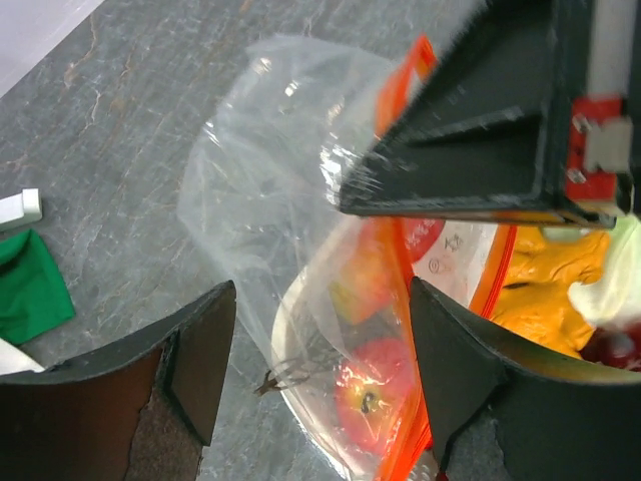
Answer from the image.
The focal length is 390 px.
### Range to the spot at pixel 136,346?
That's 8.7 centimeters.

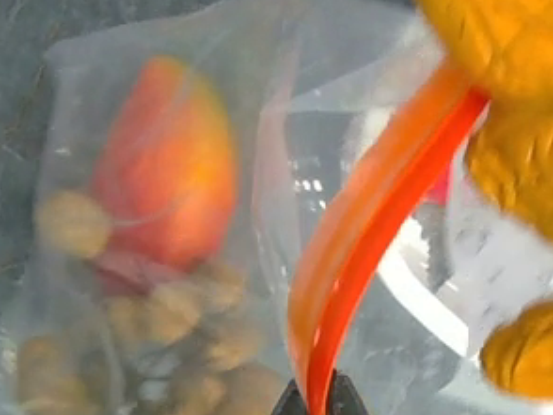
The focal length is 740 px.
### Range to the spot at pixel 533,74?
That's 12.9 centimeters.

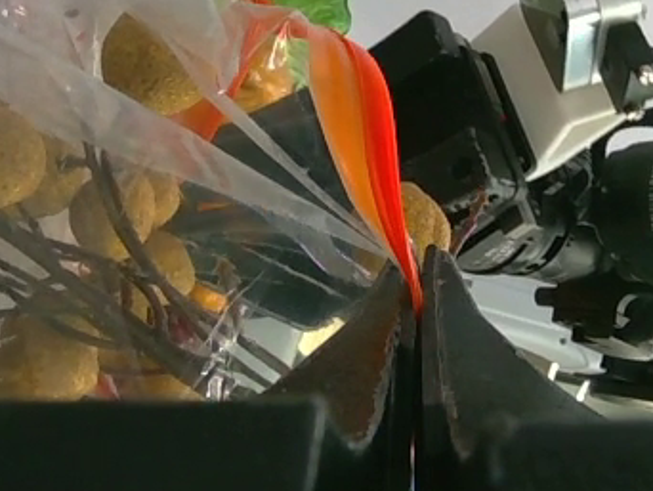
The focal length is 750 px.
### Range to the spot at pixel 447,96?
That's 24.3 centimeters.

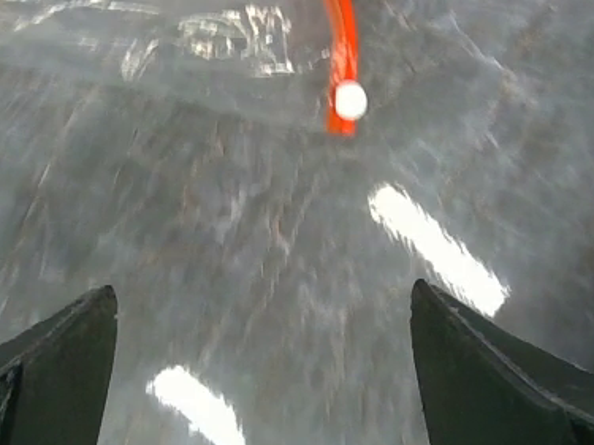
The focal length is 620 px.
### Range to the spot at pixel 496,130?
That's 31.3 centimeters.

